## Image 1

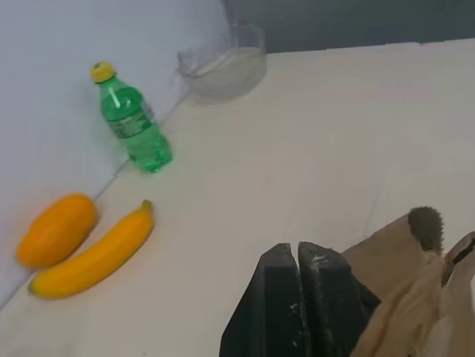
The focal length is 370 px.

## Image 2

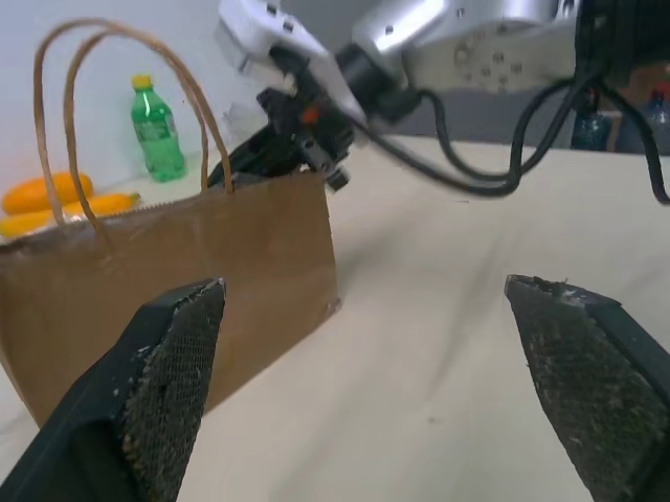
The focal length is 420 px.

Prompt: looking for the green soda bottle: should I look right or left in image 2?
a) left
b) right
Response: a

